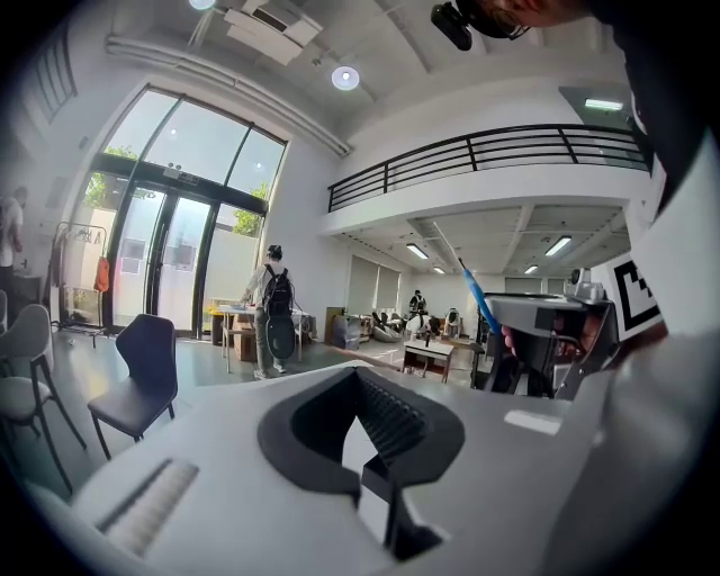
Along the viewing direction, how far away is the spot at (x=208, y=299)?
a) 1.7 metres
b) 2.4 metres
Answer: b
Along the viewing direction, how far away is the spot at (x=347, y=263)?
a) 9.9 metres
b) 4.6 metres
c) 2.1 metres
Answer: b
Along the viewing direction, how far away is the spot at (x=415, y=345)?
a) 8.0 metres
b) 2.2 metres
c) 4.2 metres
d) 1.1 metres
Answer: b
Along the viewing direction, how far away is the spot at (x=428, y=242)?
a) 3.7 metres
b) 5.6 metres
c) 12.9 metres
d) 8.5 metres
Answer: a
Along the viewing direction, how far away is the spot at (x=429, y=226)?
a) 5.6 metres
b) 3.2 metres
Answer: b
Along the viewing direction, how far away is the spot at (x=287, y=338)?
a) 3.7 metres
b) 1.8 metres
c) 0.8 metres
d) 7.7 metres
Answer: b
